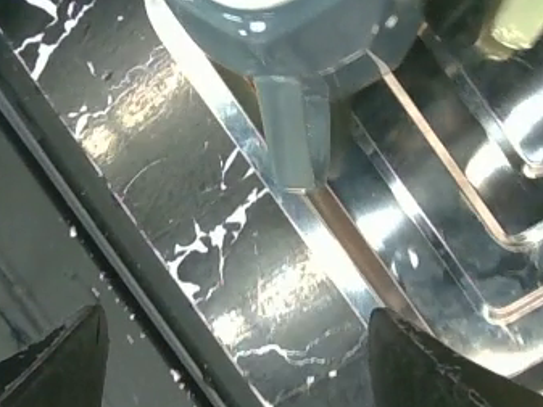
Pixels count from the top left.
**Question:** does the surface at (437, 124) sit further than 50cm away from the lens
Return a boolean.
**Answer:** False

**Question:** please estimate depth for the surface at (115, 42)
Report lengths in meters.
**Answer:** 0.285m.

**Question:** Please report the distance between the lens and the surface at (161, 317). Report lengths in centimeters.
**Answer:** 29.9cm.

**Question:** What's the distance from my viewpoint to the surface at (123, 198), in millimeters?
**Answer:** 294mm.

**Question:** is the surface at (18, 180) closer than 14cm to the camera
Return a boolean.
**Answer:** False

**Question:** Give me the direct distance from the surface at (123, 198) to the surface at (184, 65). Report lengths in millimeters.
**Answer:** 70mm.

